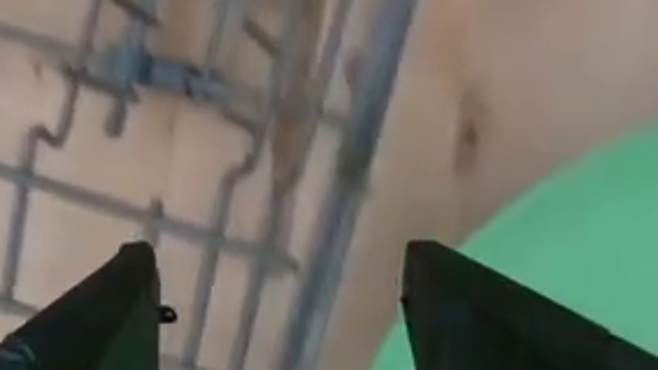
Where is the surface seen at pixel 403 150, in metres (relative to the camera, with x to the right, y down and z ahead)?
(0.021, -0.011, 0.233)

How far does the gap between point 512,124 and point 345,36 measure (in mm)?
56

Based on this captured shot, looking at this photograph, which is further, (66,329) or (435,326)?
(435,326)

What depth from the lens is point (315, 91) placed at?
0.238 m

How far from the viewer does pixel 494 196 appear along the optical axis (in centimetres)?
22.8

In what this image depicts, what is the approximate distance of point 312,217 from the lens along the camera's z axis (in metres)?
0.236

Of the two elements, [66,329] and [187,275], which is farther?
[187,275]

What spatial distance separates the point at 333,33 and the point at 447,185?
5.8cm

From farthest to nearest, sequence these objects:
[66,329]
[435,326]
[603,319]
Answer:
1. [603,319]
2. [435,326]
3. [66,329]

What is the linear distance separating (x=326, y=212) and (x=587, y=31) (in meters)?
0.092

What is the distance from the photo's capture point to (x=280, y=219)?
9.33 inches

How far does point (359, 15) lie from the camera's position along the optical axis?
236 mm

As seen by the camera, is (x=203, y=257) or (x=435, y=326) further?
(x=203, y=257)

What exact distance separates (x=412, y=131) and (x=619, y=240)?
6.4 centimetres

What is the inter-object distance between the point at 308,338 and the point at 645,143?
4.37 inches

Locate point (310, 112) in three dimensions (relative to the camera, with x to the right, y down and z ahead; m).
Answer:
(-0.007, -0.023, 0.237)

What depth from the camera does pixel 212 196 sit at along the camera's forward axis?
0.789 ft

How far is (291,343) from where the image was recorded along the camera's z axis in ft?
0.771

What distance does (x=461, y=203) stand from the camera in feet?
0.754

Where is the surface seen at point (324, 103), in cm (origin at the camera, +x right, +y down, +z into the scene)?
(-0.2, -2.6, 23.7)

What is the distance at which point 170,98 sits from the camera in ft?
0.800

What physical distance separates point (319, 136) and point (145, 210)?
62 mm

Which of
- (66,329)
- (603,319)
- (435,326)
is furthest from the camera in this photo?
(603,319)
